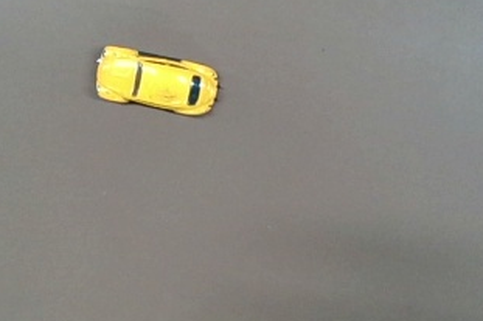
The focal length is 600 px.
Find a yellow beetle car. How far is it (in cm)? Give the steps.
Location: (132, 75)
Opposite edges: (96, 70), (217, 92)
Apparent span = sqrt((217 - 96)**2 + (92 - 70)**2) = 123 px
True span ~ 10.6 cm
Distance from the camera = focal length * true span / apparent span = 600 * 10.6 / 123 = 51.7 cm
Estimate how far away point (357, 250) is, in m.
0.573
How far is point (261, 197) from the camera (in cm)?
56.5
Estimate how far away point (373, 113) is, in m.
0.551
